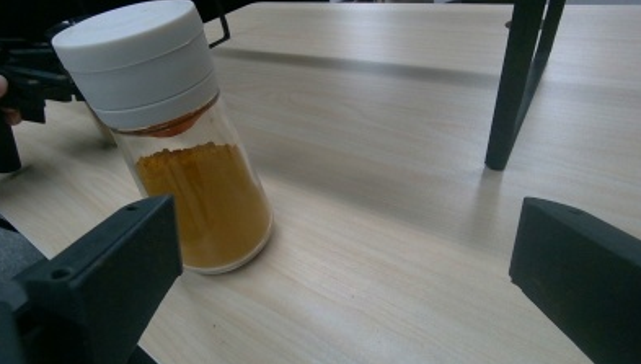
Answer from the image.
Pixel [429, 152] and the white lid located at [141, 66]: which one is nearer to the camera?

white lid located at [141, 66]

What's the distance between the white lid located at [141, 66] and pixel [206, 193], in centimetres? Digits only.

5.7

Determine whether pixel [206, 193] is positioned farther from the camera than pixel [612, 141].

No

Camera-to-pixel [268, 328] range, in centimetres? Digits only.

15.3

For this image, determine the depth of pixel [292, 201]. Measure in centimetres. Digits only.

21.5

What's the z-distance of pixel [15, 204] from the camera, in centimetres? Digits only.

25.1

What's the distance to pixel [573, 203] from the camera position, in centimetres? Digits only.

18.6

